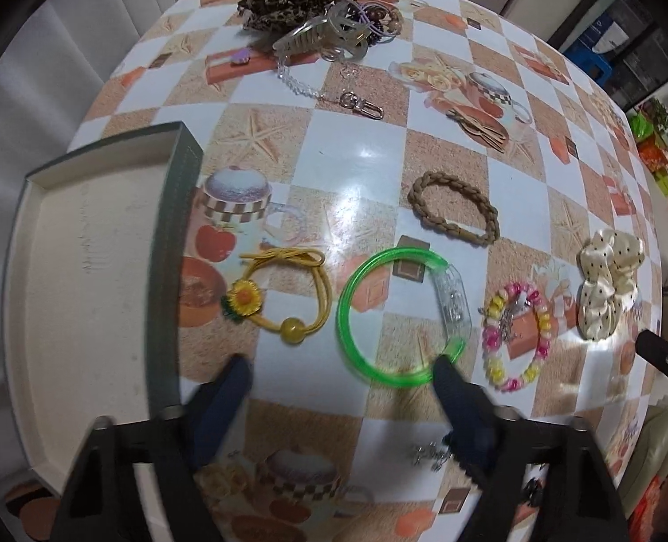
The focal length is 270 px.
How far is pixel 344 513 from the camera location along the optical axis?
0.13 meters

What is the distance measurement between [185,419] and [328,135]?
174mm

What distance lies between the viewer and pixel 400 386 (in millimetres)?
144

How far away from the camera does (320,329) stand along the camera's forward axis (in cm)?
14.8

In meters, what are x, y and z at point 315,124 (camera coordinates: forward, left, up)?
(0.168, 0.013, 0.100)

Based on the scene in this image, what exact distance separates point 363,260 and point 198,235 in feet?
0.33

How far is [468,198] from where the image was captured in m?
0.17

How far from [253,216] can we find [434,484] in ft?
0.70

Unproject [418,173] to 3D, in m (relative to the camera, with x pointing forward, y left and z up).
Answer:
(0.167, -0.055, 0.065)

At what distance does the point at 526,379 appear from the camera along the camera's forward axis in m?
0.15

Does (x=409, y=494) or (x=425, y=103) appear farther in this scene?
(x=425, y=103)

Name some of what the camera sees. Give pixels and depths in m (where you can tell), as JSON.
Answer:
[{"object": "clasp", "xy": [349, 100], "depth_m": 0.173}, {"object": "green bangle", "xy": [398, 321]}, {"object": "pink-and-yellow bead bracelet", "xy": [514, 334]}, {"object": "yellow sunflower hair tie", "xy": [279, 296]}, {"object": "cream dotted scrunchie", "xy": [607, 292]}, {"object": "leopard-print scrunchie", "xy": [288, 4]}]

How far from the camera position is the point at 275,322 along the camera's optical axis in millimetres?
148

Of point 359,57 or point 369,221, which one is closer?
point 369,221

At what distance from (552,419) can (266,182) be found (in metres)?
0.28

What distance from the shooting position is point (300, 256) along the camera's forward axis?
15.3 cm

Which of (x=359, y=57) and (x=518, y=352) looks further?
(x=359, y=57)

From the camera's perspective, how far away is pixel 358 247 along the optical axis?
157 millimetres
